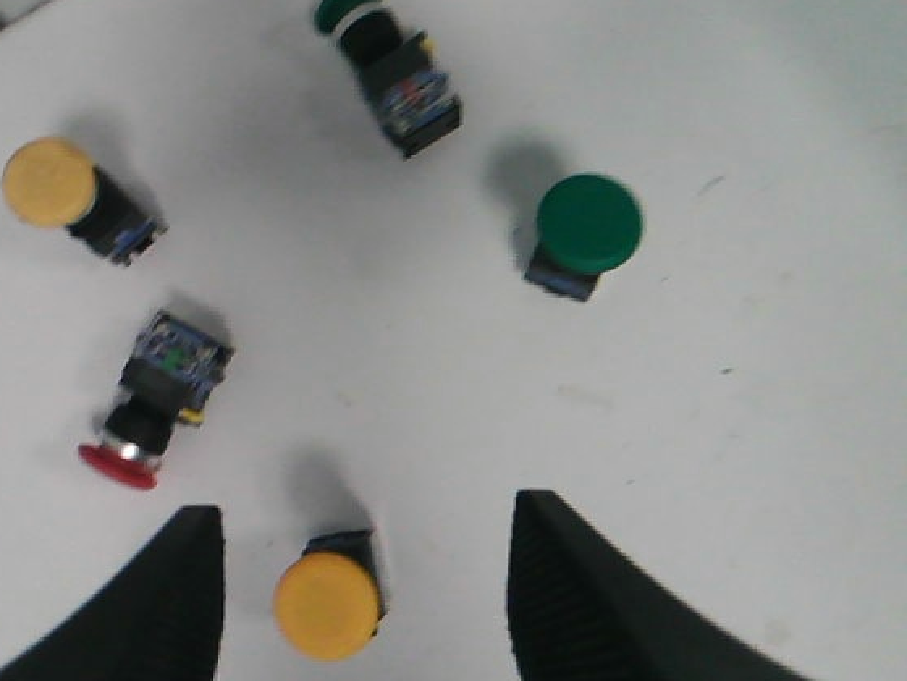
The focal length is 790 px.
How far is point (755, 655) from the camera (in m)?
0.072
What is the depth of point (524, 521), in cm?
10.8
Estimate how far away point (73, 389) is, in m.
0.386
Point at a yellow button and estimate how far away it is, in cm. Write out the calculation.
Position in the image: (50, 185)
Endpoints: (2, 182), (96, 182)
Size in pixels = 96 - 2 = 94 px
Actual size ~ 3.8 cm
Depth = focal length * actual size / size in pixels = 790 * 3.8 / 94 = 31.9 cm
